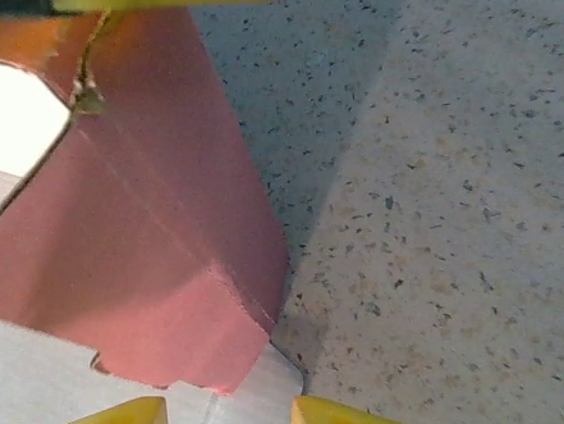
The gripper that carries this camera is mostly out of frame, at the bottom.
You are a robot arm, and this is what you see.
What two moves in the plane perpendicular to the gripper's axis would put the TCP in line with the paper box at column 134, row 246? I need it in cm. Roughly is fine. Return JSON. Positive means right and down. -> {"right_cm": -2, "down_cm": -3}
